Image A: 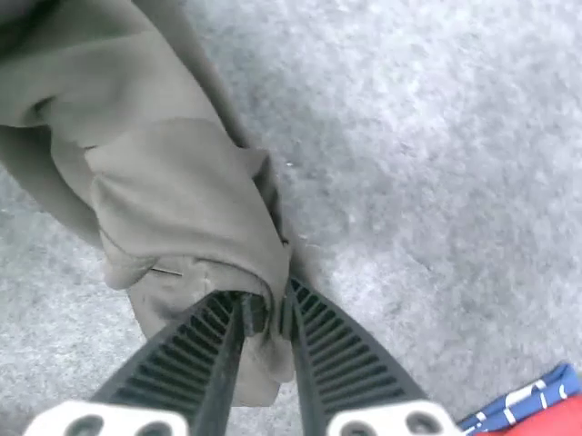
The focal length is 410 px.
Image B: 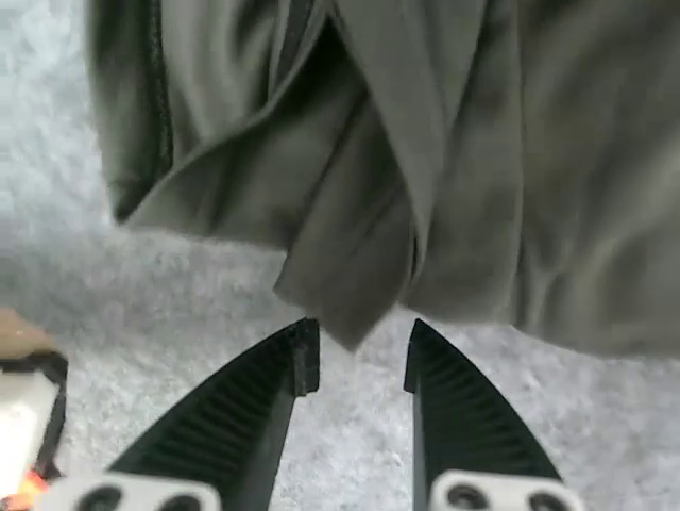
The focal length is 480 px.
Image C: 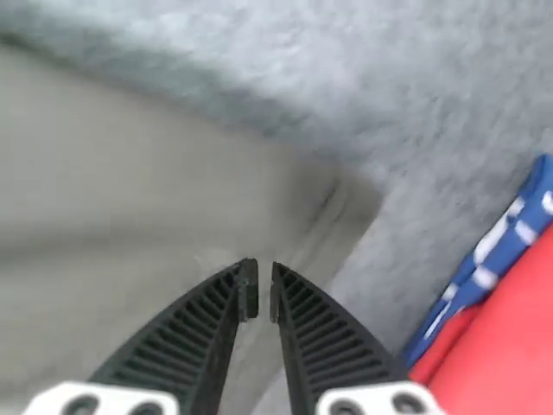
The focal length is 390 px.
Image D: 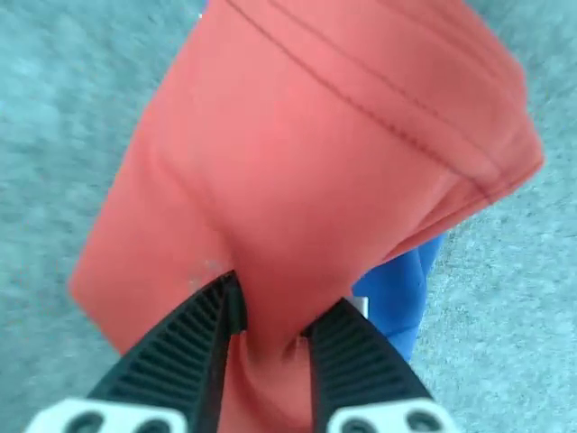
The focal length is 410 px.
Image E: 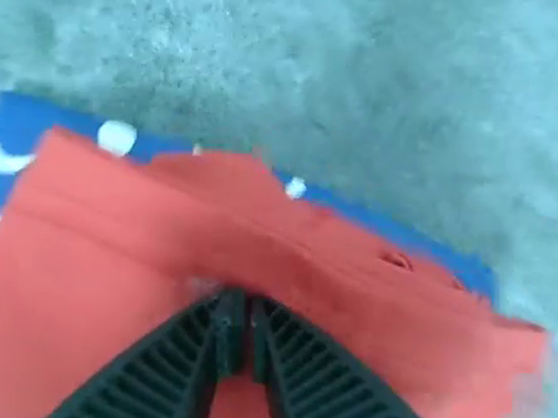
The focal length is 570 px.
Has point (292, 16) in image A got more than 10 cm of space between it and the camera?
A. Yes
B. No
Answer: A
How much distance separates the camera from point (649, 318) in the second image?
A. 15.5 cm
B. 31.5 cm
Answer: A
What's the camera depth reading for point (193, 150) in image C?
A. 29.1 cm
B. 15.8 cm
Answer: B
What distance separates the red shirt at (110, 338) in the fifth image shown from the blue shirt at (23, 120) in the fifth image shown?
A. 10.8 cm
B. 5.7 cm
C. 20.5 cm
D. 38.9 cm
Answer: B
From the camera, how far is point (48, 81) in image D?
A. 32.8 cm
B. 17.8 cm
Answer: B
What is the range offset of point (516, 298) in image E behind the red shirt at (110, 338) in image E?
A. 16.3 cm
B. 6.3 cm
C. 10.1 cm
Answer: B
